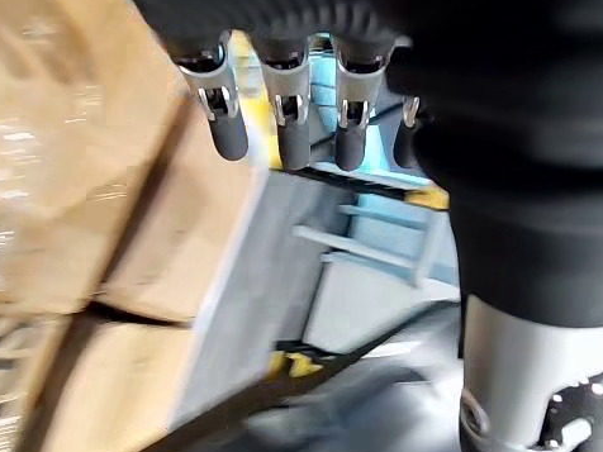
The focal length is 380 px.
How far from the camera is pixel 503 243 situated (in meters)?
0.067

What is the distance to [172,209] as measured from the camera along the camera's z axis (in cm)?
35.0

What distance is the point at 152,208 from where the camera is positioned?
0.325m

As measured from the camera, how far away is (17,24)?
0.704ft

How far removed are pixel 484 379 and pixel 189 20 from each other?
0.358 feet

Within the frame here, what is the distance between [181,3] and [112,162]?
22.1cm

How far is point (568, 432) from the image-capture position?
8.3 cm

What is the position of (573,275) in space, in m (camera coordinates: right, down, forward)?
(0.048, 0.009, 0.063)

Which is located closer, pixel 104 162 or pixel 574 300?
pixel 574 300

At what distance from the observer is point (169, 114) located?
0.324m

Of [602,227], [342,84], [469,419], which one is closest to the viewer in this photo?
[602,227]

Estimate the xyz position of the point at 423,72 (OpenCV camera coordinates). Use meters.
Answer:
(0.020, -0.025, 0.064)

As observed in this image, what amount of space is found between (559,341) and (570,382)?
0.013 m

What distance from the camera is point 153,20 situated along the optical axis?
0.094 meters

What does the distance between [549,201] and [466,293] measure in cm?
3.1

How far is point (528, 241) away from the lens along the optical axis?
2.50 inches

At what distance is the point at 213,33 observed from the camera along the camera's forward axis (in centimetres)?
9.5

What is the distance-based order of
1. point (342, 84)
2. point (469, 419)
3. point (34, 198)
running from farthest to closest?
point (34, 198)
point (342, 84)
point (469, 419)

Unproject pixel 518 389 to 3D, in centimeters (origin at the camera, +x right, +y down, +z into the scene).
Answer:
(5.0, 3.8, 8.2)

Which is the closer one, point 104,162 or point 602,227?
point 602,227

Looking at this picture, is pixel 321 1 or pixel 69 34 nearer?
pixel 321 1

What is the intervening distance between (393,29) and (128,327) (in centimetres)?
32.3

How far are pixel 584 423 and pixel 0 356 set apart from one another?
0.280 m
